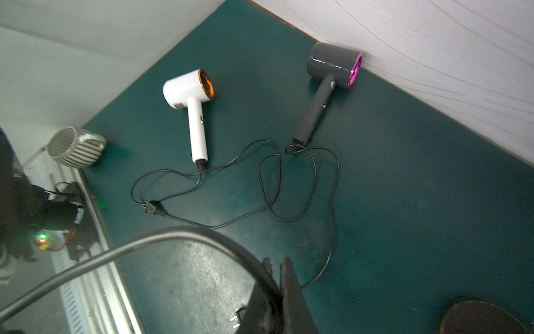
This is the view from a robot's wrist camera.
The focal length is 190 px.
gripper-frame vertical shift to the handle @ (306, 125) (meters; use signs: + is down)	0.033
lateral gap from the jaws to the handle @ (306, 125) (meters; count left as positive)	-0.073
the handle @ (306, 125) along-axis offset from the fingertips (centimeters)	35.6
